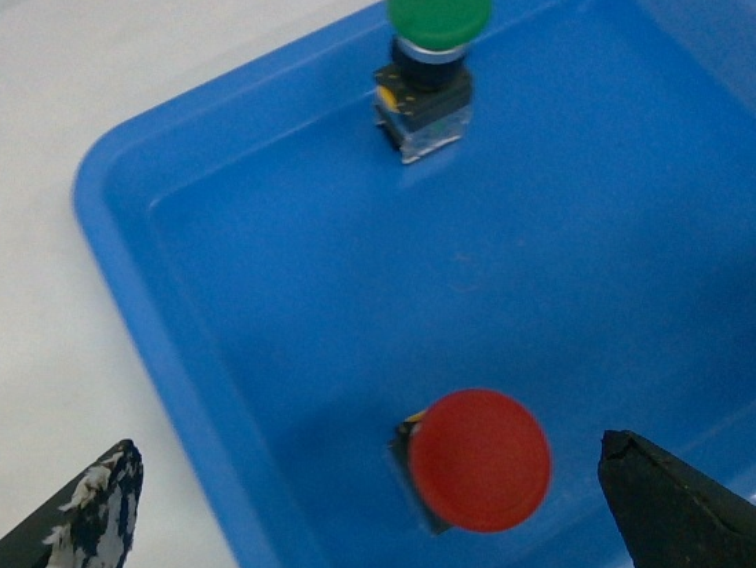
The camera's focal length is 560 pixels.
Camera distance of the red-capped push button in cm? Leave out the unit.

14.6

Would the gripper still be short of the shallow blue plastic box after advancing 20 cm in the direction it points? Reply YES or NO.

NO.

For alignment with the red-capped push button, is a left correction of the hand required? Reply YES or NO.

NO.

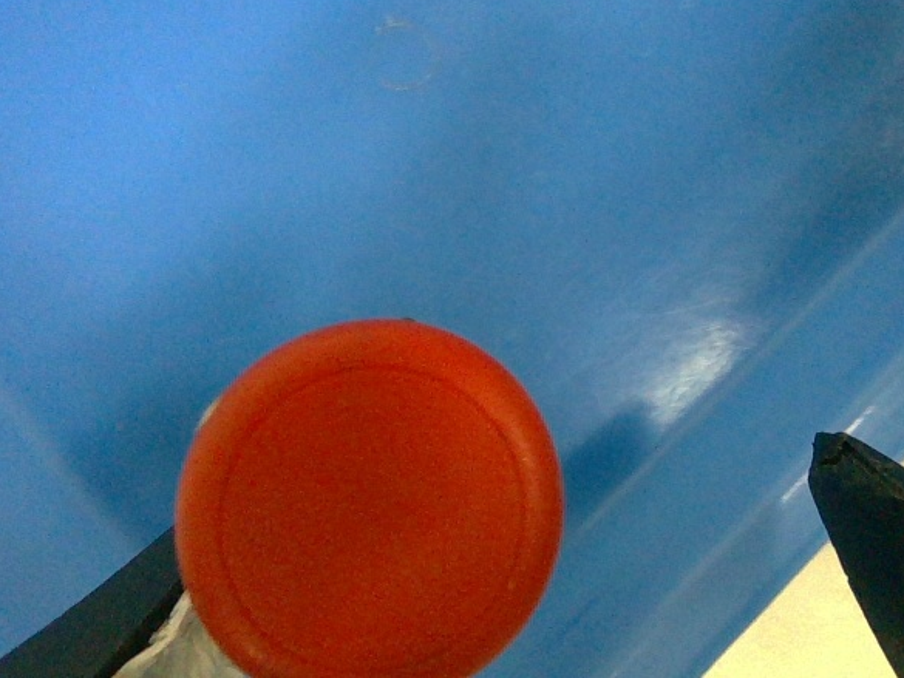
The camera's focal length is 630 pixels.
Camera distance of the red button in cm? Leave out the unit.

6.0

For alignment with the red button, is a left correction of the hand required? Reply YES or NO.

YES.

